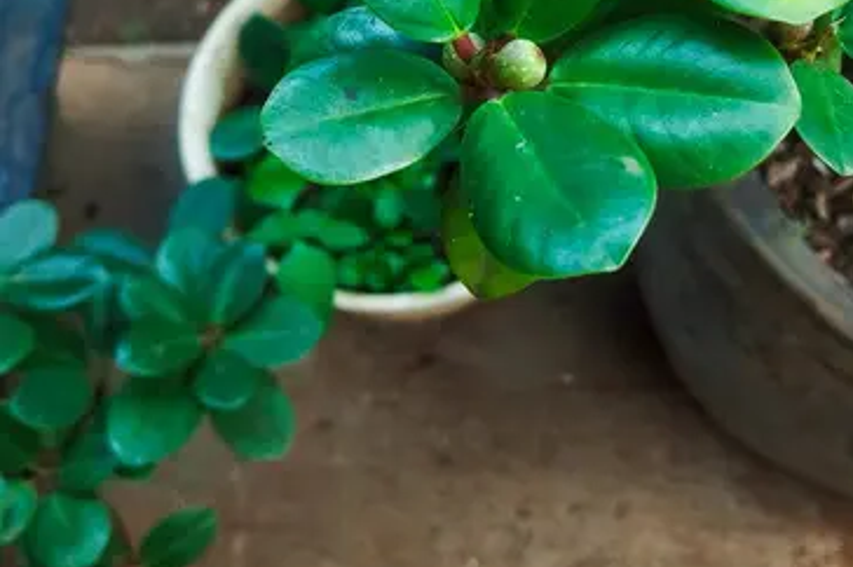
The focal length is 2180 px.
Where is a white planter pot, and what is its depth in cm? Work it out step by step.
Location: (226, 92)
Edge pixels: (212, 26), (399, 317)
Size in pixels = sqrt((399 - 212)^2 + (317 - 26)^2) = 346 px
Real size ≈ 16.7 cm
Distance from the camera = focal length * real size / size in pixels = 2180 * 16.7 / 346 = 105.2 cm
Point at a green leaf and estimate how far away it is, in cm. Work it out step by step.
Location: (685, 94)
Edge pixels: (561, 59), (793, 123)
Size in pixels = sqrt((793 - 561)^2 + (123 - 59)^2) = 241 px
Real size ≈ 7.1 cm
Distance from the camera = focal length * real size / size in pixels = 2180 * 7.1 / 241 = 64.2 cm
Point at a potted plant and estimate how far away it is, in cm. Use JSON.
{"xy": [287, 205], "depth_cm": 101.9}
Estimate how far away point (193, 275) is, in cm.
86.8
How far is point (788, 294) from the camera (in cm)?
88.8
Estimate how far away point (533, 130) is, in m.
0.64
